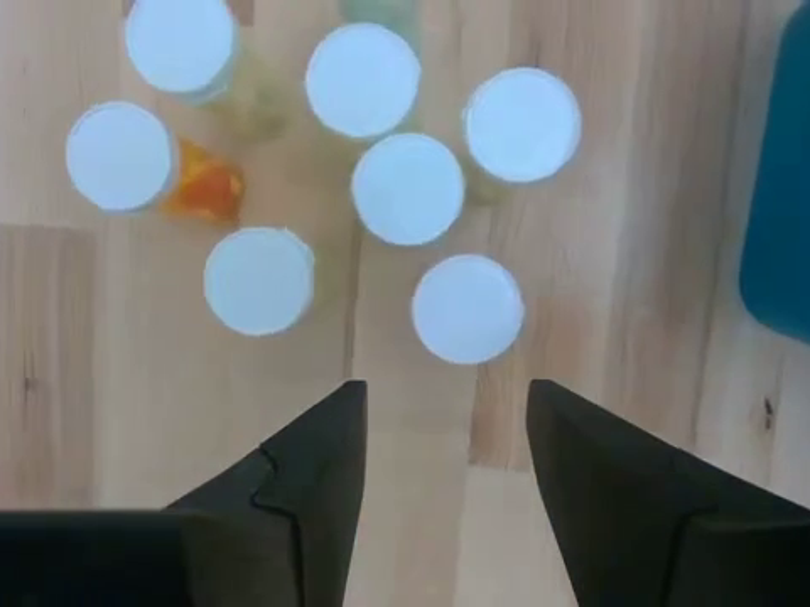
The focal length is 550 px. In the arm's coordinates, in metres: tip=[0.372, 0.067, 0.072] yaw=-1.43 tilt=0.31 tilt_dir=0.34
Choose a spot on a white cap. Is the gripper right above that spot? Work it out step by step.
White cap: pixel (468, 311)
Spot straight below the gripper: (449, 379)
Offset right in the image ≈ 0.004 m
Offset up in the image ≈ 0.017 m
Image right, in the arm's axes = (cos(yaw), sin(yaw)) = (cos(-1.43), sin(-1.43)) = (0.140, -0.990)
Image up, in the arm's axes = (-sin(yaw), cos(yaw)) = (0.990, 0.140)
Move = offset right × image right + offset up × image up = 0.004 × (0.140, -0.990) + 0.017 × (0.990, 0.140) = (0.017, -0.002) m
Target = tip + move = (0.372, 0.067) + (0.017, -0.002) = (0.389, 0.065) m
Length of the move = √(0.017² + (-0.002)²) = 0.017 m
Lined up (within 0.02 m)? 0.017 < 0.02, so yes
